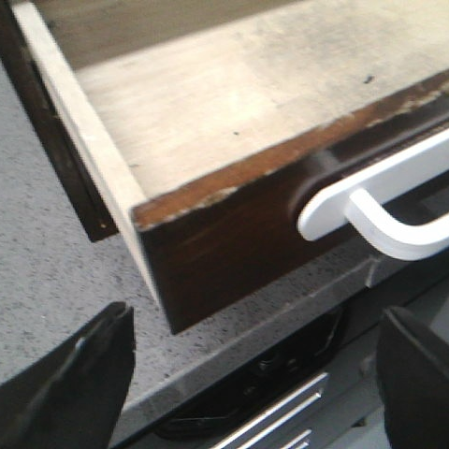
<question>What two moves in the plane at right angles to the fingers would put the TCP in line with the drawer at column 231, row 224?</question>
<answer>Left by 0.8 cm, up by 1.4 cm</answer>
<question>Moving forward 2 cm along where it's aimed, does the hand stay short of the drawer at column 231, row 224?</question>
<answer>Yes</answer>
